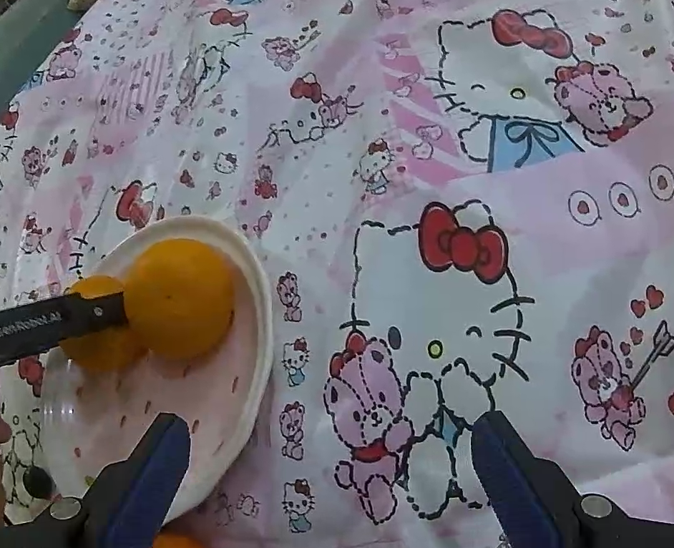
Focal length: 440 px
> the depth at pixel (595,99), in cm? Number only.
19.1
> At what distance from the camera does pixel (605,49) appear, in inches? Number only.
7.7
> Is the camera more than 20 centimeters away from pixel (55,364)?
Yes
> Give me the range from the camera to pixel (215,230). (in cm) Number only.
25.8
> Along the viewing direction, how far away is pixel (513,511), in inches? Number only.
3.1
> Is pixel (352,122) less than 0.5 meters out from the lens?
Yes
